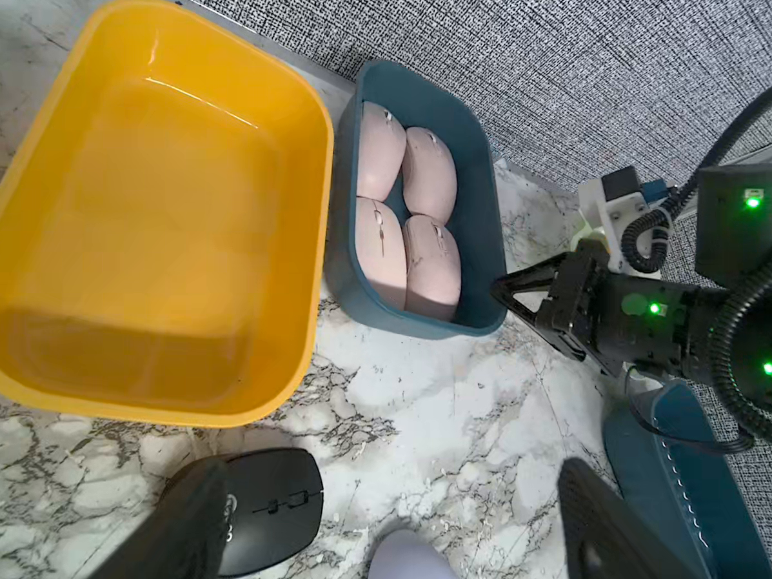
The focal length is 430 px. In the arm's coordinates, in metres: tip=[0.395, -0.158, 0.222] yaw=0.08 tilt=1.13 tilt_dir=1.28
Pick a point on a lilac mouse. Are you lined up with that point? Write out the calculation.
Lilac mouse: pixel (415, 572)
Going straight down, the gripper lands at: (158, 495)
Gap right in the picture ~ 0.159 m
Gap up in the picture ~ -0.040 m
Picture right, in the arm's axes = (cos(yaw), sin(yaw)) = (cos(0.08), sin(0.08)) = (0.997, 0.080)
Picture up, in the arm's axes = (-sin(yaw), cos(yaw)) = (-0.080, 0.997)
Move = gap right * picture right + gap up * picture up = 0.159 * (0.997, 0.080) + (-0.040) * (-0.080, 0.997) = (0.162, -0.027) m
Target = tip + move = (0.395, -0.158) + (0.162, -0.027) = (0.557, -0.185) m
Length of the move = sqrt(0.162**2 + (-0.027)**2) = 0.164 m
Lined up (within 0.02 m)? 0.164 >= 0.02, so no
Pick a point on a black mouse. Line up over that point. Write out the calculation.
Black mouse: pixel (272, 503)
Going straight down, the gripper lands at: (158, 495)
Gap right in the picture ~ 0.056 m
Gap up in the picture ~ -0.003 m
Picture right, in the arm's axes = (cos(yaw), sin(yaw)) = (cos(0.08), sin(0.08)) = (0.997, 0.080)
Picture up, in the arm's axes = (-sin(yaw), cos(yaw)) = (-0.080, 0.997)
Move = gap right * picture right + gap up * picture up = 0.056 * (0.997, 0.080) + (-0.003) * (-0.080, 0.997) = (0.056, 0.001) m
Target = tip + move = (0.395, -0.158) + (0.056, 0.001) = (0.451, -0.157) m
Length of the move = sqrt(0.056**2 + 0.001**2) = 0.056 m
Lined up before moving (within 0.02 m)? 0.056 >= 0.02, so no
